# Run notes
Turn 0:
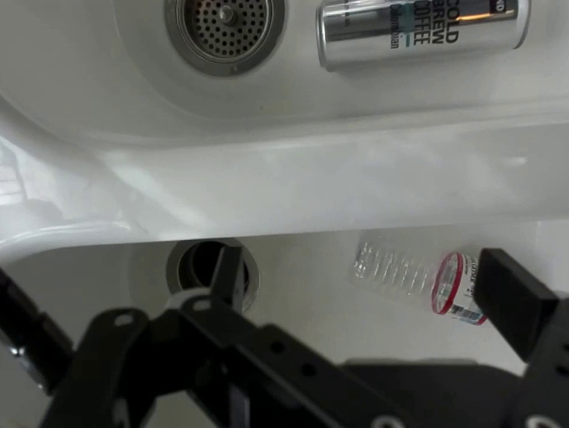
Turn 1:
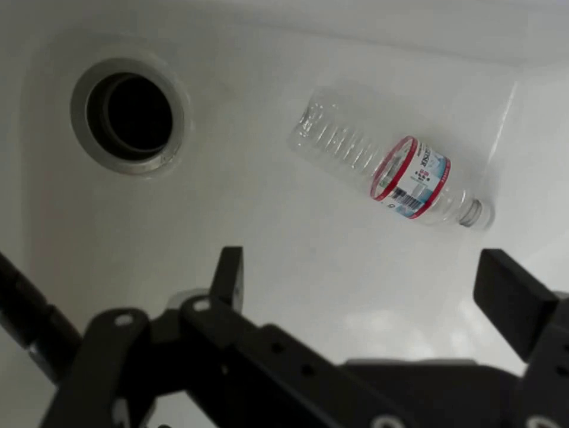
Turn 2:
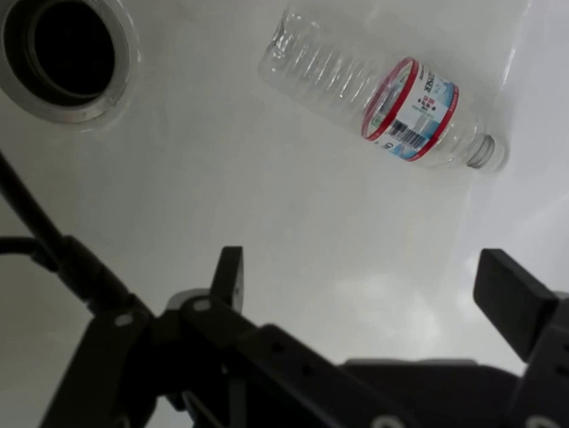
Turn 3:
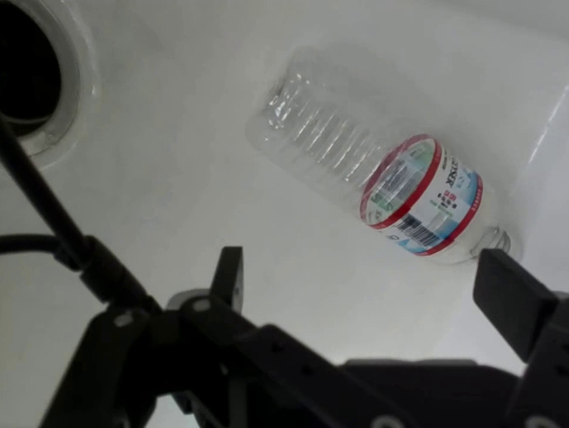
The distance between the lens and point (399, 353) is thirty-seven centimetres.
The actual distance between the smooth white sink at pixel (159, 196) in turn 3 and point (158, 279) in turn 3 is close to seven centimetres.
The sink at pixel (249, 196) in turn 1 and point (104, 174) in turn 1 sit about fifteen centimetres from each other.
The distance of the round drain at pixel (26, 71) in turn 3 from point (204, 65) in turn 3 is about eleven centimetres.
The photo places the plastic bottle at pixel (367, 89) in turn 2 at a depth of thirty-six centimetres.
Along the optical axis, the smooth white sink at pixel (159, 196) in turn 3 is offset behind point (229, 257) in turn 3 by sixteen centimetres.
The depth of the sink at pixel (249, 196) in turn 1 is forty-five centimetres.
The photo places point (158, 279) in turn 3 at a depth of thirty-three centimetres.
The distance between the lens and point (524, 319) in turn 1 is thirteen centimetres.
